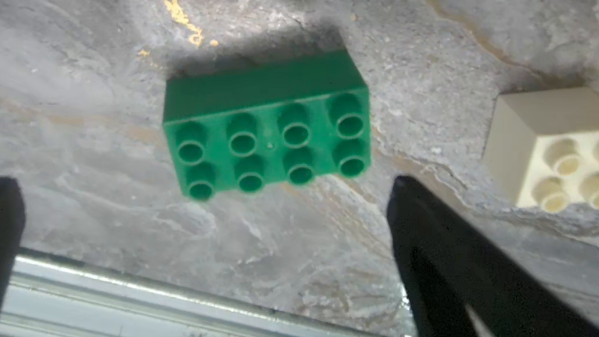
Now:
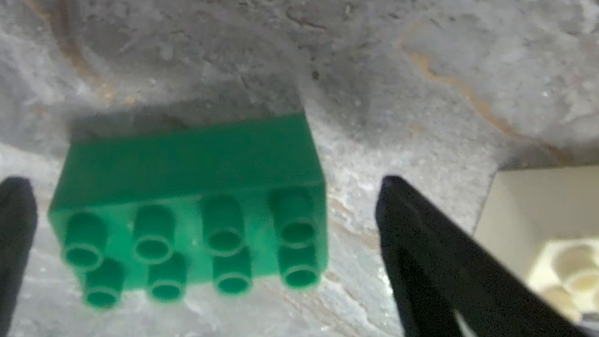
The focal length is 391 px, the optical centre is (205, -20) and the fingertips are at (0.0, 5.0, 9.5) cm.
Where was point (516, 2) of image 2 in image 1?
out of view
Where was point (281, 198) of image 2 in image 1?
[337, 102]
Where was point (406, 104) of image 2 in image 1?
[424, 39]
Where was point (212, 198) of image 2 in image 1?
[285, 105]
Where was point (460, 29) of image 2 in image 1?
out of view
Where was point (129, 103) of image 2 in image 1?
[214, 45]
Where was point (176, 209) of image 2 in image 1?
[258, 116]
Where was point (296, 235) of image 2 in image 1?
[349, 129]
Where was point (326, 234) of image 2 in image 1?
[370, 134]
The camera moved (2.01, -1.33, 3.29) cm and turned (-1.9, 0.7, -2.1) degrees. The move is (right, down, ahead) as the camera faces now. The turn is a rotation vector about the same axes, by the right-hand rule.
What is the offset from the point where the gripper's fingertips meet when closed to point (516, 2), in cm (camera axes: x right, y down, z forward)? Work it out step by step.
Same point in image 1: out of view, so can't triangulate
Estimated depth ≈ 9.1 cm
Right of the camera = (x - centre x) · depth / focal length = (516 - 205) · 9.1 / 391 = 7.2 cm
Down from the camera = (y - centre y) · depth / focal length = (2 - (-20)) · 9.1 / 391 = 0.5 cm
Offset = (right, down, depth) - fingertips = (7.2, 0.5, 9.1) - (0.0, 5.0, 9.5) = (7.2, -4.5, -0.4) cm
Would the fingertips close on that exact spot? no
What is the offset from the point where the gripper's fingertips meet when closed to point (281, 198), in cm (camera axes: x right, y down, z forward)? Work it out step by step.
Same point in image 1: (337, 102)
Lens distortion: small
Without the rotation = (337, 102) rotated by (1.9, -0.7, 2.1) degrees = (326, 92)
Parallax in y = 92 - 198 = -106 px
Pixels from centre = 92 - (-20) = 112 px
Depth = (focal length · move down - pixels from centre · move ahead) / parallax = (391 · (-1.33) - 112 · 3.29) / (-106) = (-520.03 - 368.48) / (-106) = -888.51 / (-106) = 8.4 cm
Right of the camera ≈ 1.6 cm
Down from the camera ≈ 4.4 cm
Offset = (right, down, depth) - fingertips = (1.6, 4.4, 8.4) - (0.0, 5.0, 9.5) = (1.6, -0.6, -1.1) cm
Would the fingertips close on that exact spot? maybe
